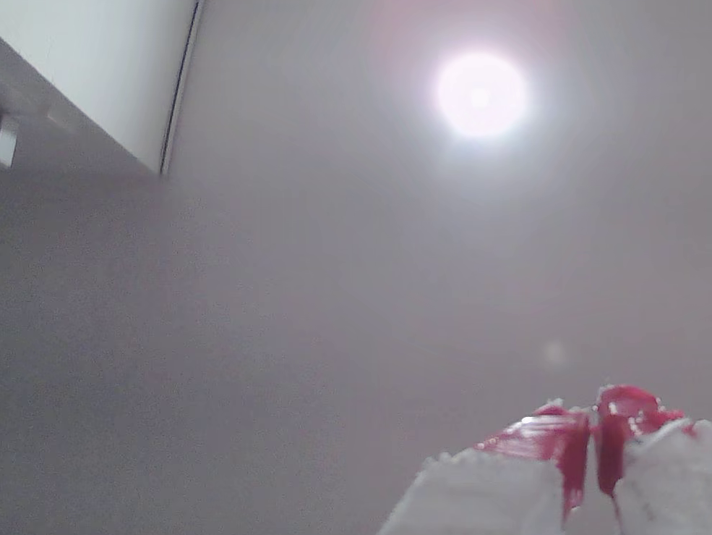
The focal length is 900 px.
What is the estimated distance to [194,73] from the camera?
1.00 meters

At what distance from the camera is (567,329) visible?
2.931 ft

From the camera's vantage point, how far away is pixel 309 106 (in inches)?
38.35

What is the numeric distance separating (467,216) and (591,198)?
0.432ft

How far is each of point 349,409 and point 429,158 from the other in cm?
27.8

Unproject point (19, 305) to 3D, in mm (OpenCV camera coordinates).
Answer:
(-416, 48, 990)

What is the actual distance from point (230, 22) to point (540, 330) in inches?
19.75

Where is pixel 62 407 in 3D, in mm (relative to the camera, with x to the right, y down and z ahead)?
(-351, 163, 962)

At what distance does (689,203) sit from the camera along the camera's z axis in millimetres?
895

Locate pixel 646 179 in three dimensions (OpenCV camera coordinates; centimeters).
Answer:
(30.5, -9.3, 90.6)

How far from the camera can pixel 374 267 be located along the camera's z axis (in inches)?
36.71

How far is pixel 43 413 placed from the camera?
964mm

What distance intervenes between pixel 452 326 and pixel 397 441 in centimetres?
13.3

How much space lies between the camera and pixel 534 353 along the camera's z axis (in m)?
0.89

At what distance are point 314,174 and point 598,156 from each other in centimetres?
30.5

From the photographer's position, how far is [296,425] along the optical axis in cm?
91.8

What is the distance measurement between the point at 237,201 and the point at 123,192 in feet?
0.47

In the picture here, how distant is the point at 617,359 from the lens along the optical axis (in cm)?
88.1
